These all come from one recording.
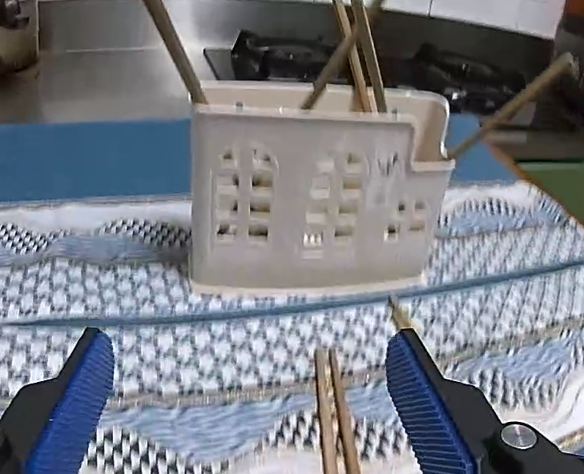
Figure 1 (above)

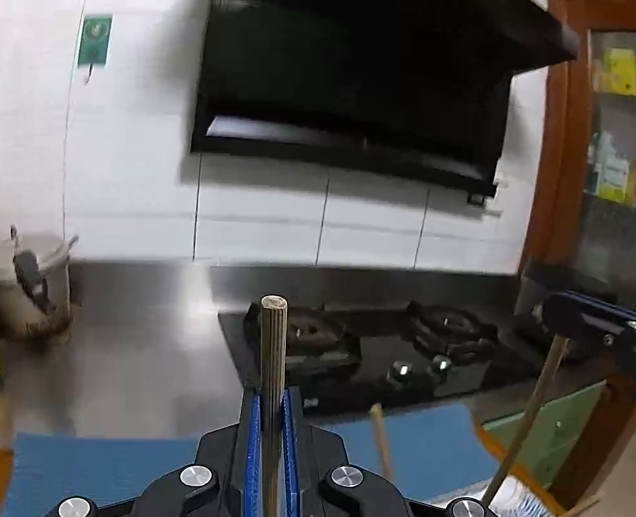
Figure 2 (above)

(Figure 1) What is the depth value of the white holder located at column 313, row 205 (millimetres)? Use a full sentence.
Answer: From the lens, the white holder located at column 313, row 205 is about 337 mm away.
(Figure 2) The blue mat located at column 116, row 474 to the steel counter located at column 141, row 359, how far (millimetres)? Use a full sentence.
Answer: The distance from the blue mat located at column 116, row 474 to the steel counter located at column 141, row 359 is 334 mm.
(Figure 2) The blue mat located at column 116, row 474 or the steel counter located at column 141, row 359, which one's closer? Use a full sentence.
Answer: Weighing the steel counter located at column 141, row 359 against the blue mat located at column 116, row 474 for camera distance, the nearer is the blue mat.
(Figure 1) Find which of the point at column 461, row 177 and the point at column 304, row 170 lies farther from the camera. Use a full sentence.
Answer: Comparing the point at column 461, row 177 with the point at column 304, row 170, the object at greater depth is the point at column 461, row 177.
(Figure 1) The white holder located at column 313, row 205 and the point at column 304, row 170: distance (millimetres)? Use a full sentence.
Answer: The distance from the white holder located at column 313, row 205 to the point at column 304, row 170 is 28 mm.
